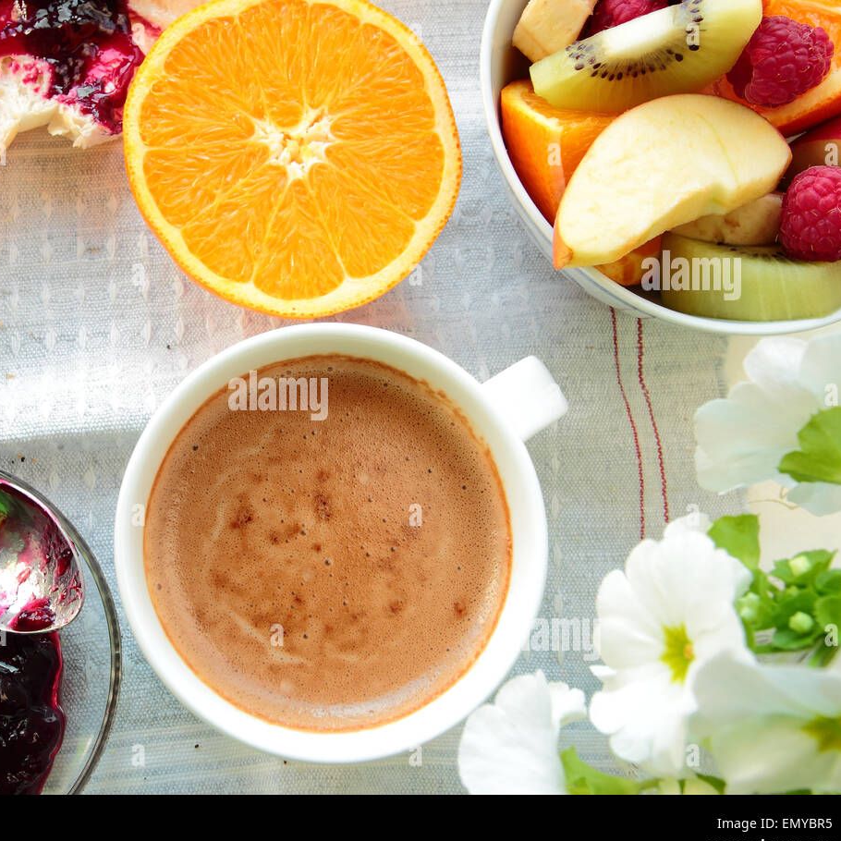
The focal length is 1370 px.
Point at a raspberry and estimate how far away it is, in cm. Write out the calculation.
Location: (781, 61)
Opposite edges: (734, 91), (827, 34)
Size in the image = sqrt((827 - 734)^2 + (91 - 34)^2) = 109 px
True size: about 2.2 cm
Depth = focal length * true size / size in the image = 1370 * 2.2 / 109 = 27.7 cm
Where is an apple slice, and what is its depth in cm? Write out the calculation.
Location: (664, 175)
Opposite edges: (554, 229), (767, 124)
Size in the image = sqrt((767 - 554)^2 + (229 - 124)^2) = 237 px
True size: about 4.9 cm
Depth = focal length * true size / size in the image = 1370 * 4.9 / 237 = 28.3 cm
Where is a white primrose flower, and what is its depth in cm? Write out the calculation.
Location: (663, 641)
Opposite edges: (631, 761), (697, 515)
Size in the image = sqrt((697 - 631)^2 + (761 - 515)^2) = 255 px
True size: about 4.0 cm
Depth = focal length * true size / size in the image = 1370 * 4.0 / 255 = 21.5 cm
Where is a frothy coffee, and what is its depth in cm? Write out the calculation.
Location: (329, 547)
Opposite edges: (177, 648), (483, 445)
Size in the image = sqrt((483 - 177)^2 + (648 - 445)^2) = 367 px
True size: about 8.1 cm
Depth = focal length * true size / size in the image = 1370 * 8.1 / 367 = 30.2 cm
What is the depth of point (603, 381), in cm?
33.5
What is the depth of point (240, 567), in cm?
30.3
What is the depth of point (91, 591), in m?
0.323
